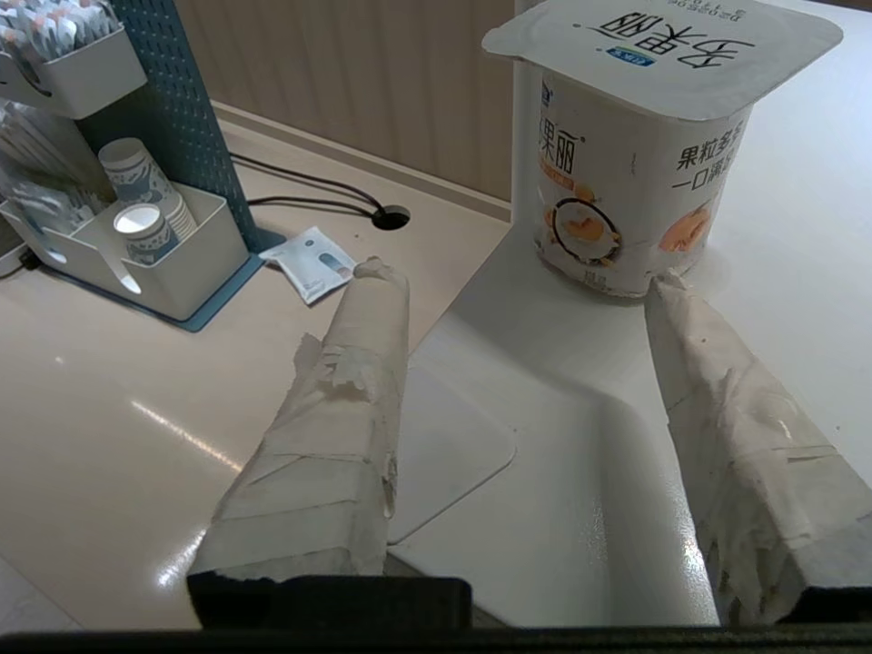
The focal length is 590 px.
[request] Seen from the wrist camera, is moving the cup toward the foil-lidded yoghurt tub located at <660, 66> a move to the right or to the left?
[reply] right
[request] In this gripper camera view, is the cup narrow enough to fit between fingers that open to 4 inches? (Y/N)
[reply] Y
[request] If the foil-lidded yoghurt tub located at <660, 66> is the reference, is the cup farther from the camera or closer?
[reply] farther
